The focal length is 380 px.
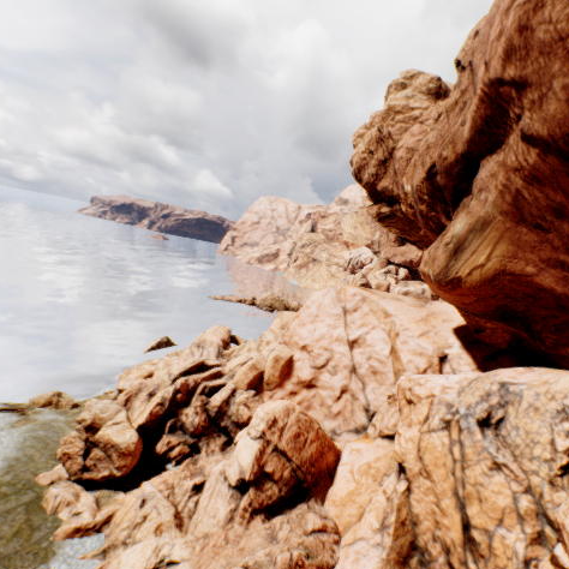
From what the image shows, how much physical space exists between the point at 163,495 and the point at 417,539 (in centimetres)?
955

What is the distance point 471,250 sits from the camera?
11.8 meters

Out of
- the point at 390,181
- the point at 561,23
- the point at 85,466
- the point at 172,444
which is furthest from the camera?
the point at 390,181

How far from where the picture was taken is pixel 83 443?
17723 mm

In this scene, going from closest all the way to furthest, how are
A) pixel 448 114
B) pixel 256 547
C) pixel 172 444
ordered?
pixel 256 547 → pixel 448 114 → pixel 172 444

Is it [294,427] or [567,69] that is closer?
[567,69]

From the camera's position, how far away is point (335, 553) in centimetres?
1316

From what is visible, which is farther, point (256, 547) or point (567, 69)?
point (256, 547)

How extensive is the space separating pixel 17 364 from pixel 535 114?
34026mm

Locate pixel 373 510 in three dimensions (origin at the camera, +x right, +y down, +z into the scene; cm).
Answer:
(318, 783, 1347)

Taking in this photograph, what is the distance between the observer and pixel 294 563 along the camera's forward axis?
12178 mm

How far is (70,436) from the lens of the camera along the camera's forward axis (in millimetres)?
17842

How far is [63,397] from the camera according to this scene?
2498cm

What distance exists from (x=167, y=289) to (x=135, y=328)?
76.2 feet

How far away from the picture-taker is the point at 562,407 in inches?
381

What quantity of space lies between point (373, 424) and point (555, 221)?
463 inches

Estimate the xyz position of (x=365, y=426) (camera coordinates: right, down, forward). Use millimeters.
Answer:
(3977, 6765, 18424)

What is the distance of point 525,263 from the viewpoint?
10351mm

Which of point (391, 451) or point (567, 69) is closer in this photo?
point (567, 69)

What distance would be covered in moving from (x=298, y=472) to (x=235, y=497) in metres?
2.38

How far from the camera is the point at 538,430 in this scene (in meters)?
9.78

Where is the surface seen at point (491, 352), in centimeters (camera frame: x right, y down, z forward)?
(843, 272, 1500)

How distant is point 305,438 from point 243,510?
10.7 feet
